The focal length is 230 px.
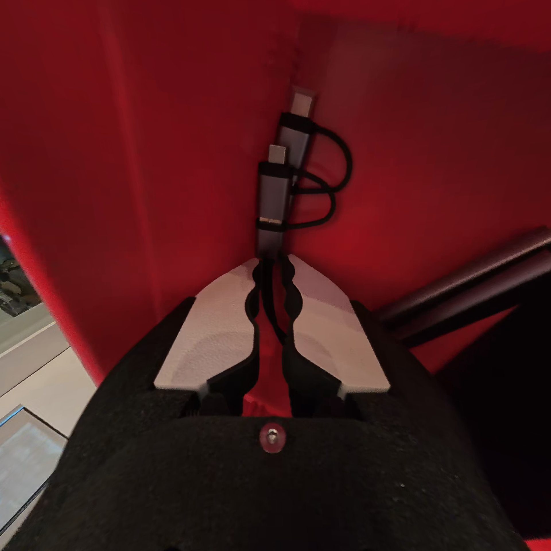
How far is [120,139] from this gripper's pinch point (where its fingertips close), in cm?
10.2

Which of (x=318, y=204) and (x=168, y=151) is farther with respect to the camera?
(x=318, y=204)

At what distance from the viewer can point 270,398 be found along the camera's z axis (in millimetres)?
158

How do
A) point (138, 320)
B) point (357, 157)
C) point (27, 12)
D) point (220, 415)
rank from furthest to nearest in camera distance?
point (357, 157) → point (138, 320) → point (220, 415) → point (27, 12)

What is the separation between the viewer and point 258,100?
0.08 m

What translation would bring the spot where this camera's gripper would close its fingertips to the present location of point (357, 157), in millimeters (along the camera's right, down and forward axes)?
(38, -44, -41)

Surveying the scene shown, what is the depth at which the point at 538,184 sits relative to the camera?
85mm

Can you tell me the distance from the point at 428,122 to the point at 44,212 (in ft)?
0.40

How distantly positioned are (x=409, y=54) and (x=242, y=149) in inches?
2.62

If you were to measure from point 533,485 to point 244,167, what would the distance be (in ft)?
0.48

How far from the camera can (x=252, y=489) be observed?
0.04 metres

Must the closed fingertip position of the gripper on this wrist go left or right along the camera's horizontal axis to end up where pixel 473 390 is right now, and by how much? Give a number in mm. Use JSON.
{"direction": "right", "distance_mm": 98}

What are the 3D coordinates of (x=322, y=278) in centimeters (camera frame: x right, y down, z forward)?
(2.2, 0.1, 10.8)

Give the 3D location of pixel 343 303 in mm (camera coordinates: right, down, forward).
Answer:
(27, 11, 93)

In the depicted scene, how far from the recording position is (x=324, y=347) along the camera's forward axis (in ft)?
0.24

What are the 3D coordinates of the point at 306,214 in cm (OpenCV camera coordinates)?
(1.7, -3.3, 12.5)

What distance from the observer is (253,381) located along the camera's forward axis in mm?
76

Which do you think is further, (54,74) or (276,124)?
(276,124)

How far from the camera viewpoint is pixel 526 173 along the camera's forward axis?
0.09 metres

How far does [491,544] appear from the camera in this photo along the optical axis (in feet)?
0.12

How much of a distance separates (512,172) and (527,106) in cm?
2.1

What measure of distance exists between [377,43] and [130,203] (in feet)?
0.33

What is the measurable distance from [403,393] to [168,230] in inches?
3.28

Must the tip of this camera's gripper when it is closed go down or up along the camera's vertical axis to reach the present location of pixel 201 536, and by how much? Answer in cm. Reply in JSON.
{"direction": "down", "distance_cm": 5.1}

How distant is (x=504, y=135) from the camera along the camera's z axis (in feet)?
0.27

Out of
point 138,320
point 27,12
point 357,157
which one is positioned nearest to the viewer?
point 27,12

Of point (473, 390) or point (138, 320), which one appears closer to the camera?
point (138, 320)
